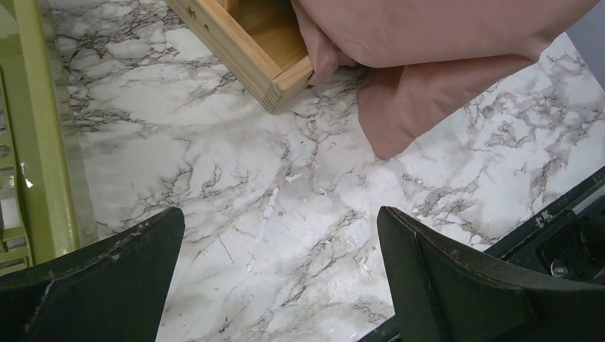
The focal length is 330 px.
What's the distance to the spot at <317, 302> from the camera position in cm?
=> Maybe 32.7 cm.
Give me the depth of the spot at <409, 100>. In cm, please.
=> 32.1 cm or so.
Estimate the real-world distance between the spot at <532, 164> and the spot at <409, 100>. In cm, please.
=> They're about 28.9 cm apart.
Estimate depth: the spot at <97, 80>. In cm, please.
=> 32.0 cm or so.
